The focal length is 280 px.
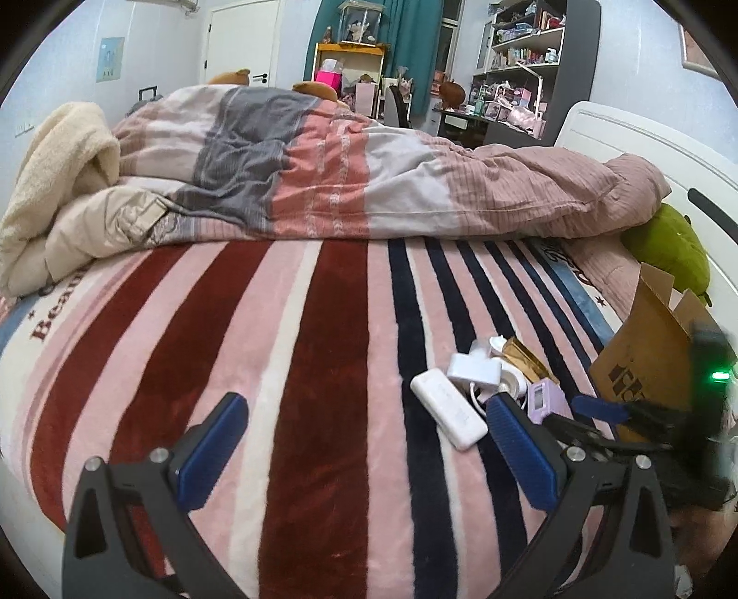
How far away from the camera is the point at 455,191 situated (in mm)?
461

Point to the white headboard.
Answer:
[646,143]

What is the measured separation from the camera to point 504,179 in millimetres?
472

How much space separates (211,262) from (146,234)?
15.3 centimetres

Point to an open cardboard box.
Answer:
(646, 350)

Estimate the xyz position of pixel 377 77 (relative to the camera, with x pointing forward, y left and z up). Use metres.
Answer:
(1.934, -0.083, 2.147)

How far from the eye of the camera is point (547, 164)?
1.534 ft

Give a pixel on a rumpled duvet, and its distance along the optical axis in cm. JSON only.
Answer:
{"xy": [346, 175], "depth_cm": 42.9}

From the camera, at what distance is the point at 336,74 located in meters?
1.756

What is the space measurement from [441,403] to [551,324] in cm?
26.5

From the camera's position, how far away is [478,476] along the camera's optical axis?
0.647 feet

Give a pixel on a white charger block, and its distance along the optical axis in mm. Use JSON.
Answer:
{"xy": [474, 369], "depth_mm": 256}

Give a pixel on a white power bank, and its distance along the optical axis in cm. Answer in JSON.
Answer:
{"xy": [449, 408], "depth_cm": 23.2}

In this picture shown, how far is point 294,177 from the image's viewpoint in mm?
409

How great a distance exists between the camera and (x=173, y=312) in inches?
10.69

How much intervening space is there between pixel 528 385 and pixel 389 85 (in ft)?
8.724

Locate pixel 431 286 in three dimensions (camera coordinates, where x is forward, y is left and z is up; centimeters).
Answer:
(39.3, -8.9, 3.6)

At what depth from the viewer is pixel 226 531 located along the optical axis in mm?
134

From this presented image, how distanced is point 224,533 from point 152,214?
46.4cm

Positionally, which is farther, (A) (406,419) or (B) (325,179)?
(B) (325,179)

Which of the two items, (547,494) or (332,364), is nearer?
(547,494)

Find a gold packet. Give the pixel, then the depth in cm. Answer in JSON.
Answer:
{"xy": [526, 358], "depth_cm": 28.0}
